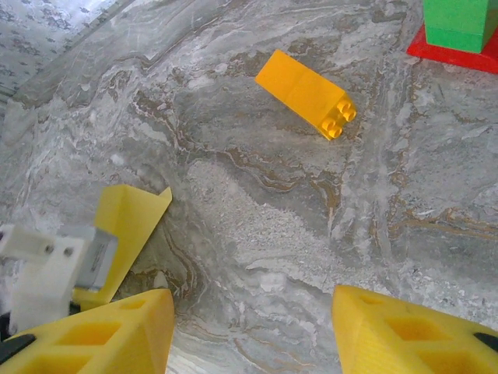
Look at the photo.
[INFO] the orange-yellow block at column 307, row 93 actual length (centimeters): 8.3
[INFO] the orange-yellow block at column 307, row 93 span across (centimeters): 3.2
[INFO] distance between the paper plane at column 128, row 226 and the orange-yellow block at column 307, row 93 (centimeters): 23.9
